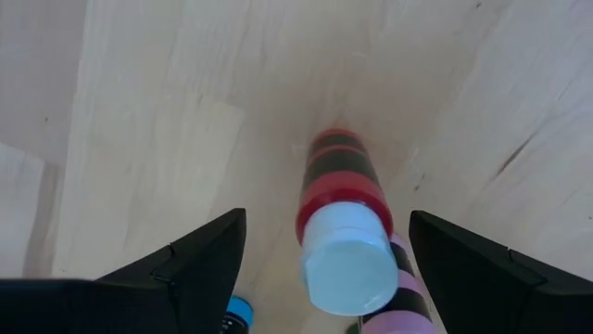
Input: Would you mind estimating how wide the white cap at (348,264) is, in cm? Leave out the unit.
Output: 2.4
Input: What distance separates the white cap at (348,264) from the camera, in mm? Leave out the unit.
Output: 80
